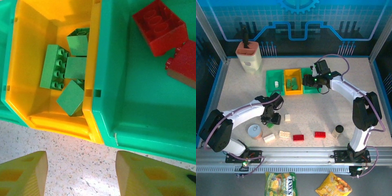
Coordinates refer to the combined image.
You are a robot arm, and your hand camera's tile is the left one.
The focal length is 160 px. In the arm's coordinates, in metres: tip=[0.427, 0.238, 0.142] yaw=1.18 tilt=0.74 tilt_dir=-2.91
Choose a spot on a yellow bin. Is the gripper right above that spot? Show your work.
Yellow bin: at (25, 37)
Where the gripper would land: (119, 141)
Gap right in the image ≈ -0.112 m
Gap up in the image ≈ 0.133 m
Image right, in the arm's axes = (cos(yaw), sin(yaw)) = (cos(1.18), sin(1.18)) = (0.381, 0.925)
Image up, in the arm's axes = (-sin(yaw), cos(yaw)) = (-0.925, 0.381)
Move = gap right * image right + gap up * image up = -0.112 * (0.381, 0.925) + 0.133 * (-0.925, 0.381) = (-0.166, -0.053) m
Goal = tip + move = (0.427, 0.238) + (-0.166, -0.053) = (0.261, 0.185) m
Length of the move = sqrt((-0.166)^2 + (-0.053)^2) = 0.174 m
Lined up (within 0.02 m)? 0.174 >= 0.02, so no
